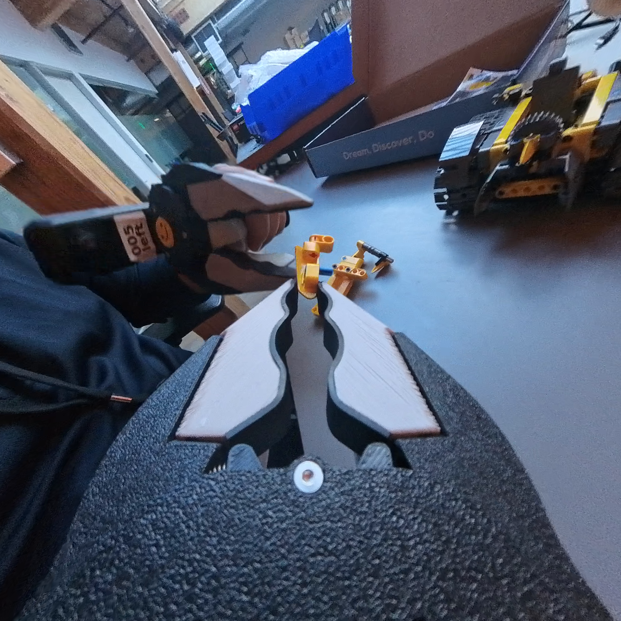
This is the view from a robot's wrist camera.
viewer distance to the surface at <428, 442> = 6.2 cm.
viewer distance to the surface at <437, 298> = 21.3 cm.
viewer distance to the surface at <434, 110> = 31.4 cm.
